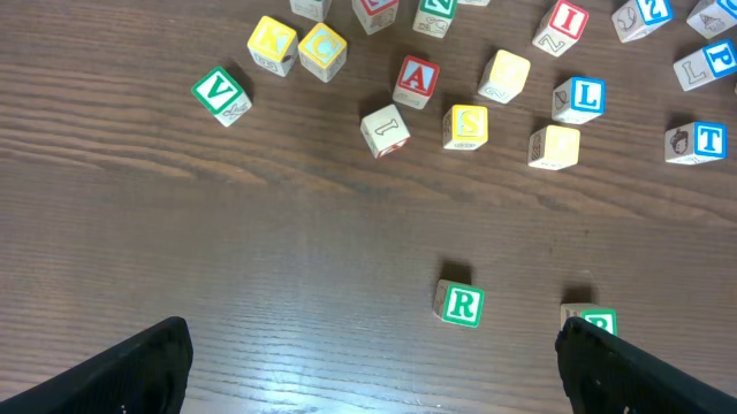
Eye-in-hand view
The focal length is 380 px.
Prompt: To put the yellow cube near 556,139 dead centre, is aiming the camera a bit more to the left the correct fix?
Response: No.

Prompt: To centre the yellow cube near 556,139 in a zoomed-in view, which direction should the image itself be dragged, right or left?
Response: Left.

